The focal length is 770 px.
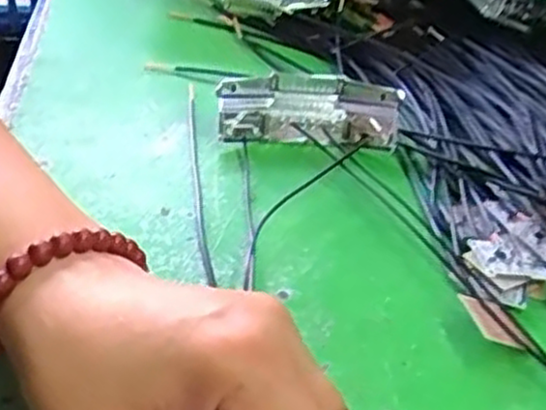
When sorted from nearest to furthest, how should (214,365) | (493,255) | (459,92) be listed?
(214,365)
(493,255)
(459,92)

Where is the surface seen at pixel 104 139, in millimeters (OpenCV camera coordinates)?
(-93, -36, 422)

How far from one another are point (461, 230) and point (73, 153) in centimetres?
20.4

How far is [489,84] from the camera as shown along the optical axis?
49.6 centimetres

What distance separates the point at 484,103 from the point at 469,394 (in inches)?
9.09

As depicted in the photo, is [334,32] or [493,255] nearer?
[493,255]

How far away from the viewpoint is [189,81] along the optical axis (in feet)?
1.523

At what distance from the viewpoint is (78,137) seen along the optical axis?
0.421m

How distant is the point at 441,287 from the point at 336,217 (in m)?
0.064

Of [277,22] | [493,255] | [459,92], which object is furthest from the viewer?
[277,22]

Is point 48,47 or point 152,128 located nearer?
point 152,128

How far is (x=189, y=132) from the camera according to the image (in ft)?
1.405

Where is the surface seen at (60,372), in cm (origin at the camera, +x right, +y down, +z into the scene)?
(-6.1, 4.9, 22.0)

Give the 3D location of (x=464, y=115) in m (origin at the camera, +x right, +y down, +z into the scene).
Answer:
(0.115, -0.054, 0.466)

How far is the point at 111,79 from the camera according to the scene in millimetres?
488

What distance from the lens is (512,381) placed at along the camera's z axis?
308mm

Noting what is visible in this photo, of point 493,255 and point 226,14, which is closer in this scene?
point 493,255

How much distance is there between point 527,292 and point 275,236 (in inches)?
4.46

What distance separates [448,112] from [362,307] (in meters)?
0.184

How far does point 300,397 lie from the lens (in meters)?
0.219

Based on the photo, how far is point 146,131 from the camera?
1.429ft

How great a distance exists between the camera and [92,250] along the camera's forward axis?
9.98 inches

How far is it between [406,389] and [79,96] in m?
0.281
